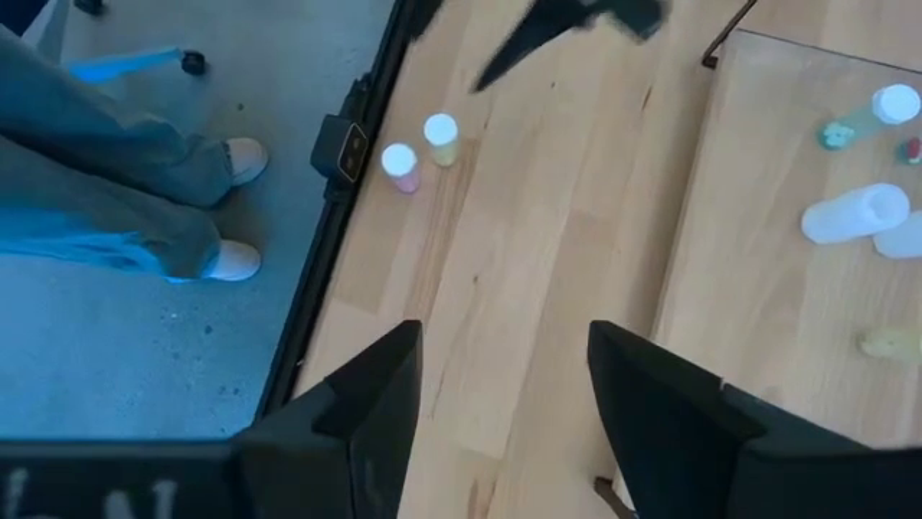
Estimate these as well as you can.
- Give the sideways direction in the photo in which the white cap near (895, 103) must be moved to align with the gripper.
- Left
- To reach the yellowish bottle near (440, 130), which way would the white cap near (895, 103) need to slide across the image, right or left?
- Left
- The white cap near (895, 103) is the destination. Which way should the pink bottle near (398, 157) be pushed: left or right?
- Right
